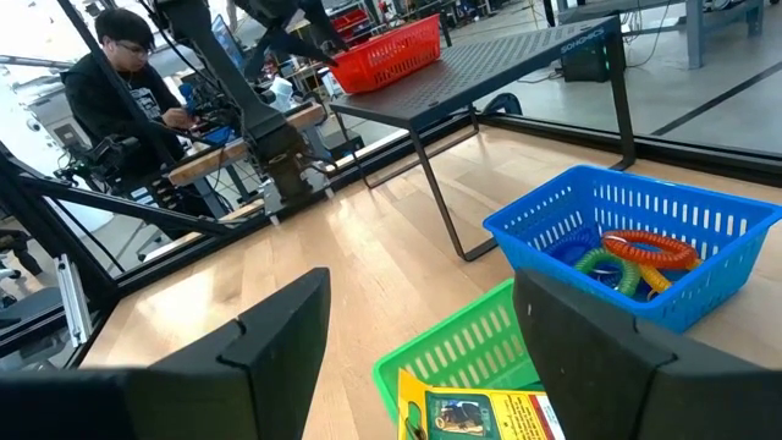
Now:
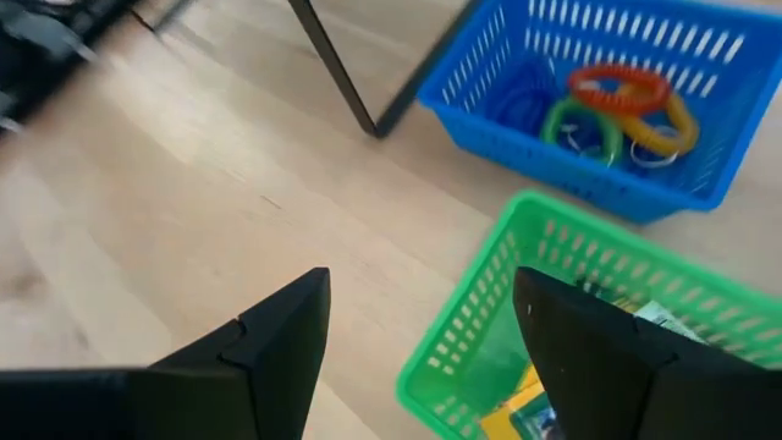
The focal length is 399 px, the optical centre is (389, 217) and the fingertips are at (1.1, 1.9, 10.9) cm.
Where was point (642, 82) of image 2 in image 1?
[670, 247]
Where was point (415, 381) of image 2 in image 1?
[388, 368]
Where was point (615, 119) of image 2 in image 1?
[635, 266]
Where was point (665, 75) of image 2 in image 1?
[700, 248]
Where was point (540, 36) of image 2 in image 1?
[604, 213]
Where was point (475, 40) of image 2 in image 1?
[542, 202]
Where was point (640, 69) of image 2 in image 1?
[677, 240]
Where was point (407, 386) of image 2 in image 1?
[380, 367]
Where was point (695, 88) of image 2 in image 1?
[715, 257]
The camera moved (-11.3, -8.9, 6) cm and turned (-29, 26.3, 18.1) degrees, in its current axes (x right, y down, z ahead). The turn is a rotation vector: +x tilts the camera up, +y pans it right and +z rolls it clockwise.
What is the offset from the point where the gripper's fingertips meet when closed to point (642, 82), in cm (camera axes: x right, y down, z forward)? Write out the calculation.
Match in image 1: (670, 247)
Lens distortion: small
With the camera's turn undone = (670, 247) rotated by (29, -26.3, -18.1) degrees = (434, -13)
Shift in x = 434 - 642 = -208 px
Pixels from centre = 434 - 389 = 45 px
Depth = (focal length * move right - pixels from centre * move ahead) / shift = (399 * (-11.3) - 45 * 6) / (-208) = (-4508.7 - 270) / (-208) = -4778.7 / (-208) = 23.0 cm
Right of the camera ~ 14.8 cm
Down from the camera ~ -7.9 cm
Offset = (right, down, depth) - fingertips = (14.8, -7.9, 23.0) - (1.1, 1.9, 10.9) = (13.7, -9.8, 12.1) cm
Would closing now pinch that exact spot? no
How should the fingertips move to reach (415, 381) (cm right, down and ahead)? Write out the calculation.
Match in image 1: (388, 368)
Lens distortion: small
With the camera's turn undone = (388, 368) rotated by (29, -26.3, -18.1) degrees = (214, 186)
Shift in x = 214 - 415 = -201 px
Pixels from centre = 214 - 389 = -175 px
Depth = (focal length * move right - pixels from centre * move ahead) / shift = (399 * (-11.3) - (-175) * 6) / (-201) = (-4508.7 - (-1050)) / (-201) = -3458.7 / (-201) = 17.2 cm
Right of the camera = (x - centre x) * depth / focal length = (415 - 389) * 17.2 / 399 = 1.1 cm
Down from the camera = (y - centre y) * depth / focal length = (381 - 217) * 17.2 / 399 = 7.1 cm
Offset = (right, down, depth) - fingertips = (1.1, 7.1, 17.2) - (1.1, 1.9, 10.9) = (0.0, 5.2, 6.3) cm
Would closing now pinch that exact spot? no
